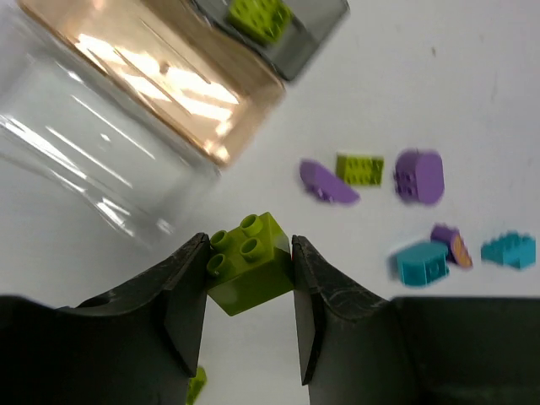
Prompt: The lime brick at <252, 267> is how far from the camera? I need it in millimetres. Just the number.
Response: 129

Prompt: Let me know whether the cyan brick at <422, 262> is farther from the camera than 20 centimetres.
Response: yes

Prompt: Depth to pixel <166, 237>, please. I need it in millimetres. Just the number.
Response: 312

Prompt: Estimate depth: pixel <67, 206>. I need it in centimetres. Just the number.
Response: 27.8

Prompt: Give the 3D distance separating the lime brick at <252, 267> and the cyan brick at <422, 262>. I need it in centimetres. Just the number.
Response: 31.1

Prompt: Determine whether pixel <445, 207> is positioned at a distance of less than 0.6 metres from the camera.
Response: yes

